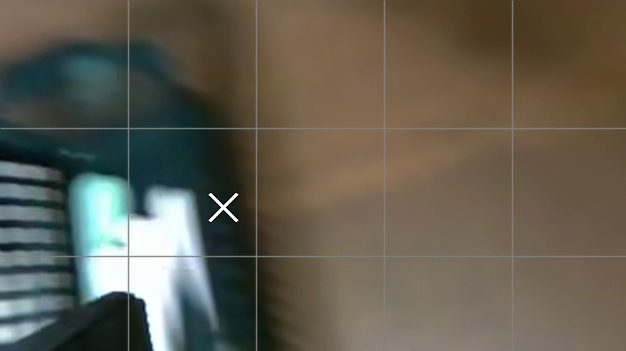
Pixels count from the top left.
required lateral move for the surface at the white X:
left
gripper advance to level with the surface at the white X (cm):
21.5
